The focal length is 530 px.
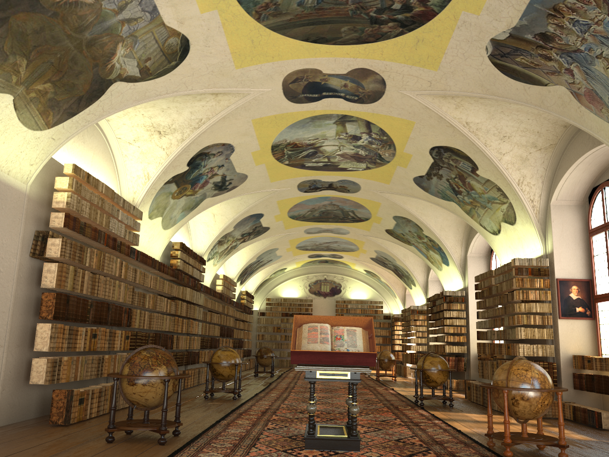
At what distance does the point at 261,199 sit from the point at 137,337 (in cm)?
836

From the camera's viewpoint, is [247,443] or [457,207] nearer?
[247,443]

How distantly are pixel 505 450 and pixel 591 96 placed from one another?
614 centimetres

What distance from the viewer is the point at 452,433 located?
9.51 metres

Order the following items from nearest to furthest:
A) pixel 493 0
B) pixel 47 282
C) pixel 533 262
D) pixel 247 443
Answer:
pixel 247 443, pixel 493 0, pixel 47 282, pixel 533 262

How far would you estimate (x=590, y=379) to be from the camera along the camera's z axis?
11.8m

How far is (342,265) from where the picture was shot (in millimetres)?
38601

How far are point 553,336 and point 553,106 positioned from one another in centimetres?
600

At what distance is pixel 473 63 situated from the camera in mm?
10304

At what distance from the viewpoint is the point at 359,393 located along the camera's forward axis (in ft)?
56.6

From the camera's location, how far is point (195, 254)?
19.9m

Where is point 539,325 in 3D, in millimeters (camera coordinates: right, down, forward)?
(6164, 2256, 13817)

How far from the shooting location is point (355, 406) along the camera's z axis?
305 inches

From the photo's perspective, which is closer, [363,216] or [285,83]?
[285,83]

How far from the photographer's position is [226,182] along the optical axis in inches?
679

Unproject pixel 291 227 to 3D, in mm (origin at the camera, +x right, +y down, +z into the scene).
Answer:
(-636, -599, 26235)

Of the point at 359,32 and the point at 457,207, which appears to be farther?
the point at 457,207

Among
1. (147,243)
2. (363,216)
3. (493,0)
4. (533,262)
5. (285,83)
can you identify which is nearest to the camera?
(493,0)

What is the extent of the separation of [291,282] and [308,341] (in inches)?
1237

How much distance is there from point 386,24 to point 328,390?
41.1 feet

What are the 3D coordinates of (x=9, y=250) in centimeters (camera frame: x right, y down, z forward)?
(-503, 20, 899)

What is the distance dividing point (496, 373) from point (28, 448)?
22.6 feet

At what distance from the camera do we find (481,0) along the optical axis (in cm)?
865
